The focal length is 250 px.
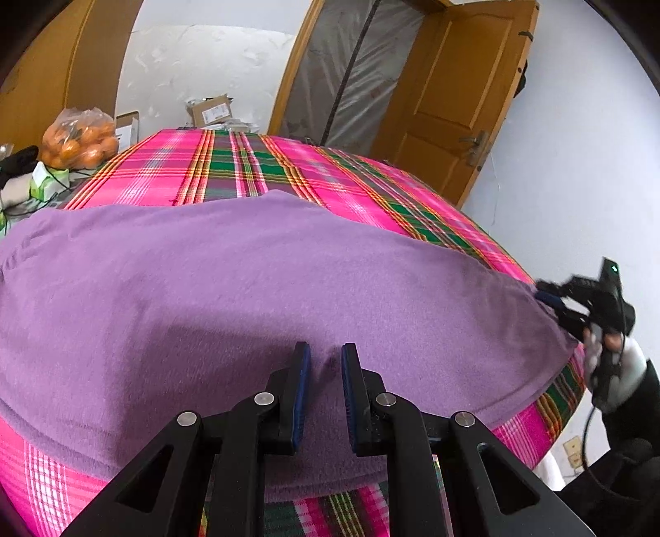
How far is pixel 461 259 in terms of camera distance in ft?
0.887

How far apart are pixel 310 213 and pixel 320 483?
0.696 ft

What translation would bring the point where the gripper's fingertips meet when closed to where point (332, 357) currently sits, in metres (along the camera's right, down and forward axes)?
(0.002, 0.005, 0.004)

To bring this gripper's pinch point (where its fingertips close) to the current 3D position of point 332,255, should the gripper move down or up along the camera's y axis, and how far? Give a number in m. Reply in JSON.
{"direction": "up", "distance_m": 0.057}

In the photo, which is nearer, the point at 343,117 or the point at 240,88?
the point at 240,88

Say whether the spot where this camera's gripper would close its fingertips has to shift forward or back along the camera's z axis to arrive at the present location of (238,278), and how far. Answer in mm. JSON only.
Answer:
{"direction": "forward", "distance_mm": 22}

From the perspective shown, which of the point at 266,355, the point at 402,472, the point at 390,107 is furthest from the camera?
the point at 390,107

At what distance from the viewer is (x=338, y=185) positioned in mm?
376

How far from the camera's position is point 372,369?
13.7 cm

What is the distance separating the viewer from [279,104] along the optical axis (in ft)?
3.741

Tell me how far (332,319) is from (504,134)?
4.295 feet

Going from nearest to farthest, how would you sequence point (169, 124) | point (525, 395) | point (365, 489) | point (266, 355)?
point (365, 489), point (266, 355), point (525, 395), point (169, 124)

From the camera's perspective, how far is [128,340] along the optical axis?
9.7cm

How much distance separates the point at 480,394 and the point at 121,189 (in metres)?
0.389

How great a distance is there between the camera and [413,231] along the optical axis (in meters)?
0.329

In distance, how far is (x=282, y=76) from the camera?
3.357ft

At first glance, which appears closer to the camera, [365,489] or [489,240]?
[365,489]

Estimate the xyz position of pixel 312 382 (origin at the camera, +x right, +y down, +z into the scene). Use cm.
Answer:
(-0.8, 4.9, 12.0)

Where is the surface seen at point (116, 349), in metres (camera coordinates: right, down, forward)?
(-0.105, 0.032, 0.091)

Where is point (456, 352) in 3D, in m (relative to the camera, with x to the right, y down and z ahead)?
(0.094, 0.050, 0.166)

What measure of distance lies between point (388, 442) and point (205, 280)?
132 millimetres

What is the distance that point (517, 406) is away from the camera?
141 mm

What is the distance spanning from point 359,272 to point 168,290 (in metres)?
0.137

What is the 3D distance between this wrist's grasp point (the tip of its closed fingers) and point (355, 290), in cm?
6.2

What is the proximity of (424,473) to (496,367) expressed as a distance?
0.166m

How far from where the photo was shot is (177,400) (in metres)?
0.090

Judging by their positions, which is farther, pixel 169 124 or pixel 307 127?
pixel 307 127
